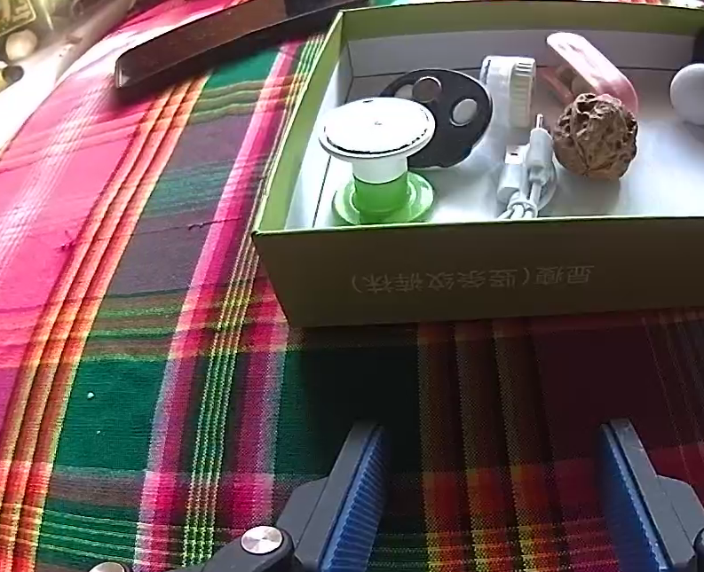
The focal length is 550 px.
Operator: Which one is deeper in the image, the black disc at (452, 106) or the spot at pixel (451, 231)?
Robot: black disc at (452, 106)
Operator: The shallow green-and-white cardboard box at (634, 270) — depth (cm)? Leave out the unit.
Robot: 12.5
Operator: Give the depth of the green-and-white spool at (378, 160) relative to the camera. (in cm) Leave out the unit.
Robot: 15.0
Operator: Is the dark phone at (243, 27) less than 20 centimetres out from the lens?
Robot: nope
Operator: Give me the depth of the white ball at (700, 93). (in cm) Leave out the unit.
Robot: 17.6
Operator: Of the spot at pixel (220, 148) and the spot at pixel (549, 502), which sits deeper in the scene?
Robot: spot at pixel (220, 148)
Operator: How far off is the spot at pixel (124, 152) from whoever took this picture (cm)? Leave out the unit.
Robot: 25.0
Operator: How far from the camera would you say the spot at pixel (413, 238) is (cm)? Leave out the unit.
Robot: 12.4
